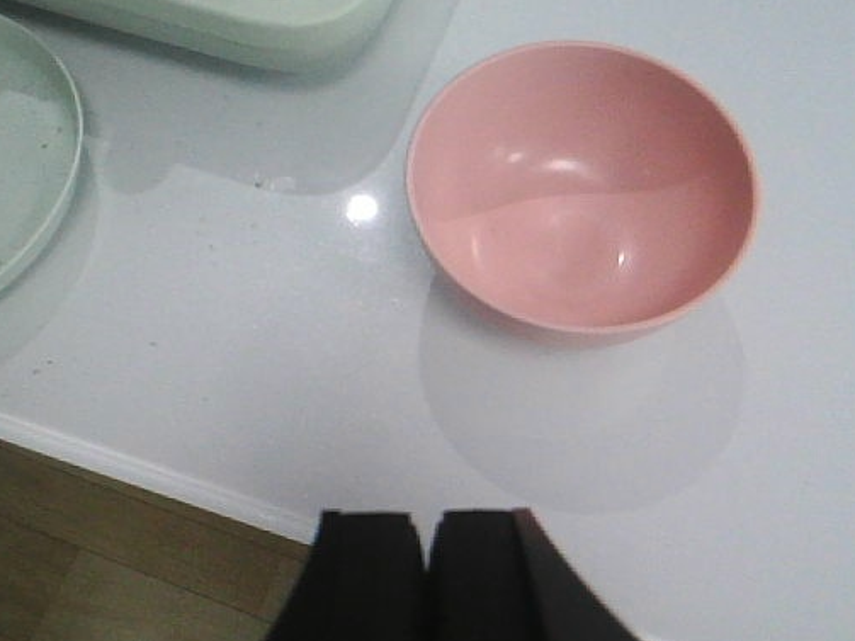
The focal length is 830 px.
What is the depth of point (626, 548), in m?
0.325
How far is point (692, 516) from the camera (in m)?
0.330
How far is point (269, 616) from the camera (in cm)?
105.7
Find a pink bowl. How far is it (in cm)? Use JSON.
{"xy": [583, 187], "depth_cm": 38.1}
